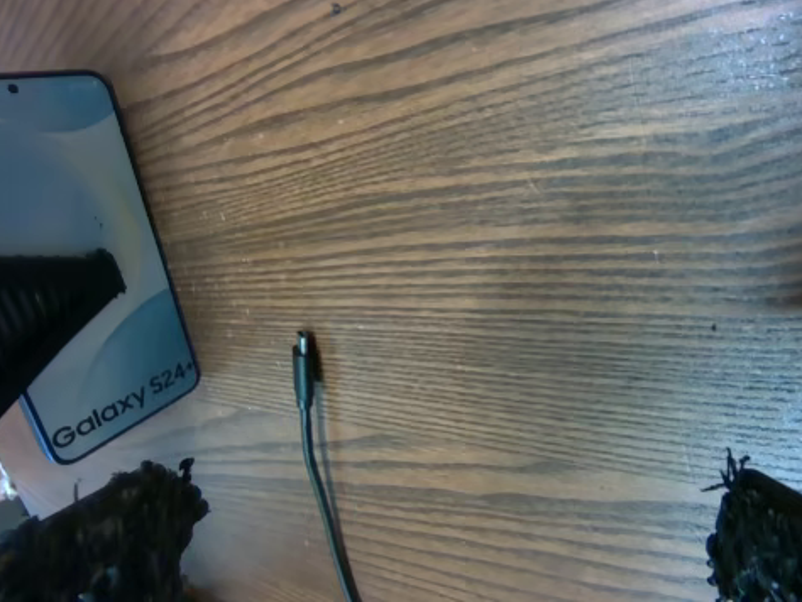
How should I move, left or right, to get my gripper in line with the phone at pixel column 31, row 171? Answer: Left
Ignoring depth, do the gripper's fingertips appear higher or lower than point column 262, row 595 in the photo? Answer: Higher
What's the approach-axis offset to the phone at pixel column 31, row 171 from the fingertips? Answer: 144 mm
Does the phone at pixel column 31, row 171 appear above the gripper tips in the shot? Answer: Yes
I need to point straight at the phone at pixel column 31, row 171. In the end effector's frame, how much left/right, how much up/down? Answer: Left 172 mm, then up 26 mm
